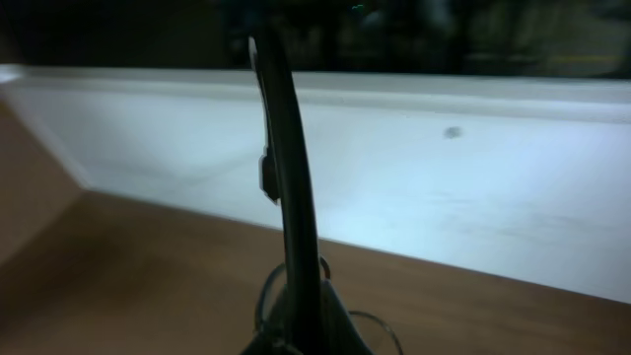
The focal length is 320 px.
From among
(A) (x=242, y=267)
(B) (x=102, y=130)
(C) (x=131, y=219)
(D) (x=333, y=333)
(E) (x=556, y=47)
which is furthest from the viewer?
(C) (x=131, y=219)

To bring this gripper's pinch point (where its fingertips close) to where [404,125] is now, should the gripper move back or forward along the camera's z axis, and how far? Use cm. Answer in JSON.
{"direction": "forward", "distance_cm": 39.8}

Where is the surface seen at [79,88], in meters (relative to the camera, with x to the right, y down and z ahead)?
(-0.531, -0.201, 0.721)

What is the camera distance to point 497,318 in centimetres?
58.8

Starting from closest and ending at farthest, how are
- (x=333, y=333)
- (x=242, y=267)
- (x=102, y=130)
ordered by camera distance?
(x=333, y=333) < (x=242, y=267) < (x=102, y=130)

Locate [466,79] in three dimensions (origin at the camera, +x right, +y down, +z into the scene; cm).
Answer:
(22.2, -14.1, 45.9)

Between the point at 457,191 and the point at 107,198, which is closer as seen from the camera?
the point at 457,191

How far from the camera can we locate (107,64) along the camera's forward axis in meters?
0.77

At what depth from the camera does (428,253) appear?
26.82 inches

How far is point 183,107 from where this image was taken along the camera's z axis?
0.64 meters

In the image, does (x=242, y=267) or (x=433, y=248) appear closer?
(x=433, y=248)

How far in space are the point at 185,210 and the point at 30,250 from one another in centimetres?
42.3

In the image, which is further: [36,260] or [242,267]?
[36,260]

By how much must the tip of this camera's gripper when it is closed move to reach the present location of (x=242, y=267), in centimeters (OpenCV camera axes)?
(-16.3, 17.5, 64.3)

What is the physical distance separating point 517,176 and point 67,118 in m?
1.02

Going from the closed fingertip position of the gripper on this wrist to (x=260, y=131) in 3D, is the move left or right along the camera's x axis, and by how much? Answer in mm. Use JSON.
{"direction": "left", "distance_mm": 99}

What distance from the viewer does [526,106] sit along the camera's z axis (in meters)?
0.42

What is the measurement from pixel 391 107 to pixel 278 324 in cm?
45.1

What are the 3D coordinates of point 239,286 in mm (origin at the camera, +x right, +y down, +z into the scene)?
(-162, 242, 704)

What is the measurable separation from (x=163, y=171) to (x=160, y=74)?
279 mm

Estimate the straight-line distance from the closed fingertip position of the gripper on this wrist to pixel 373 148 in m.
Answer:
0.47

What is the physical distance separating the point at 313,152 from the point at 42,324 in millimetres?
700

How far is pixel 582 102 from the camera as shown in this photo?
1.300 ft

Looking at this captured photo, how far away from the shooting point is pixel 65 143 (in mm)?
921

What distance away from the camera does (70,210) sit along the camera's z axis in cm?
96.1

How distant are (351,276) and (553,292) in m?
0.39

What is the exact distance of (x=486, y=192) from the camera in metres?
0.52
